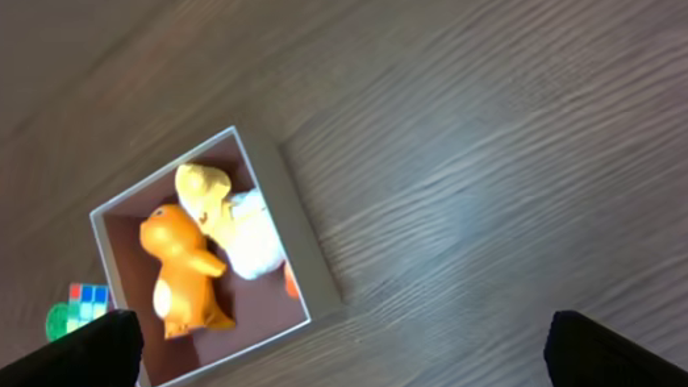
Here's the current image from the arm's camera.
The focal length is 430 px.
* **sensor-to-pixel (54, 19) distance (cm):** 55.3
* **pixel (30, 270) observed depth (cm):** 58.8
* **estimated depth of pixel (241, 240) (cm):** 40.8
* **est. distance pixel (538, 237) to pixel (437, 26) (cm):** 23.0
